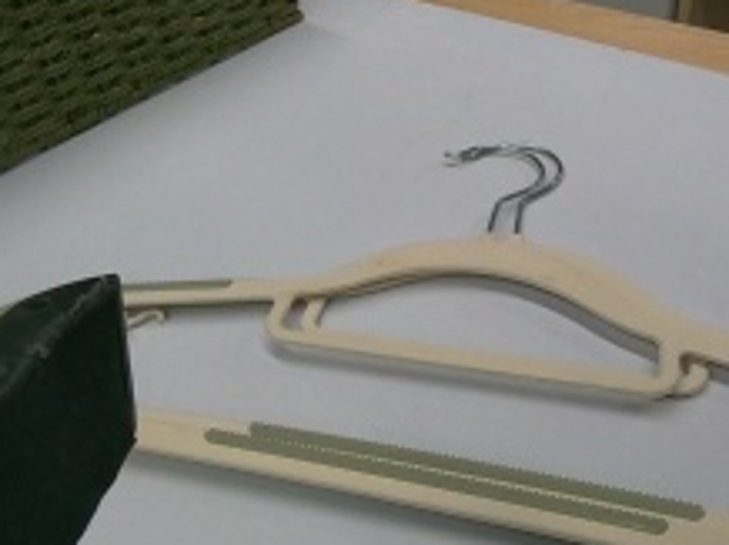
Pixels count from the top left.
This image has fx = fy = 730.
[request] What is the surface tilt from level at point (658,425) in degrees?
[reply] 0
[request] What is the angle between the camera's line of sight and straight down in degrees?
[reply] 49
